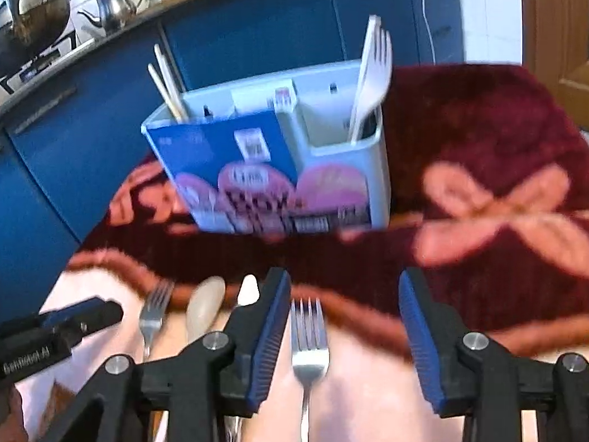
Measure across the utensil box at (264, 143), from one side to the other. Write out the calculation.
Physical size: about 13.0 cm
Opposite edges: (255, 77), (277, 231)
Size in the image = sqrt((277 - 255)^2 + (231 - 77)^2) = 156 px
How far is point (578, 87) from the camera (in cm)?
111.5
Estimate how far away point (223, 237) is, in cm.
29.1
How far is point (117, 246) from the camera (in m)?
0.310
